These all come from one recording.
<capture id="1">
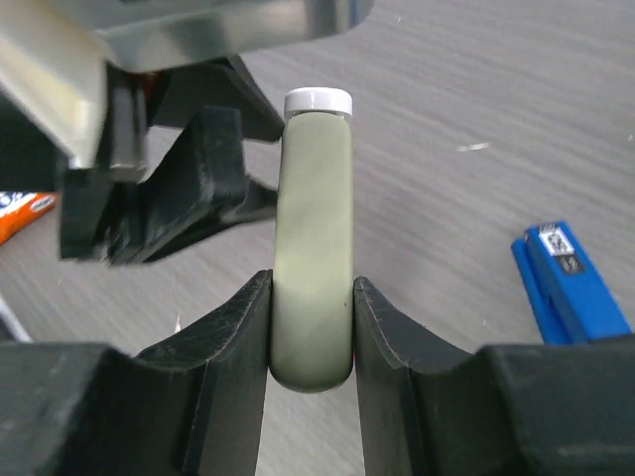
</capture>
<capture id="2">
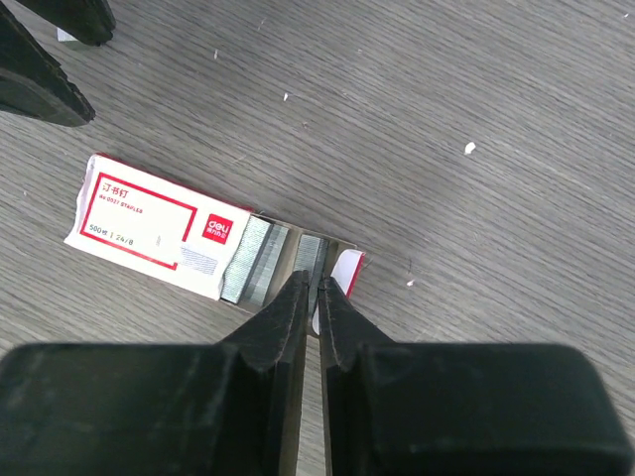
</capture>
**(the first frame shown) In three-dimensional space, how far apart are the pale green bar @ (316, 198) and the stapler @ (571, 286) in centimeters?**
Roughly 17.6 cm.

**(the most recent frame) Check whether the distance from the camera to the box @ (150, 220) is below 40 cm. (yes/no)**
Yes.

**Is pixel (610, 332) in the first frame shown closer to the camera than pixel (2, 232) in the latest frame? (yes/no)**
No.

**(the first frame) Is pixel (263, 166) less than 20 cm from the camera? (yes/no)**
No.

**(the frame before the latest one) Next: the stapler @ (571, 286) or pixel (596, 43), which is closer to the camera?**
The stapler @ (571, 286).

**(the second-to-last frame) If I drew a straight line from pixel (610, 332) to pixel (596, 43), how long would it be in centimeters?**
Roughly 26.8 cm.

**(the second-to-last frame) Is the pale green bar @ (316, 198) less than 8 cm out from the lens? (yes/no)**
No.

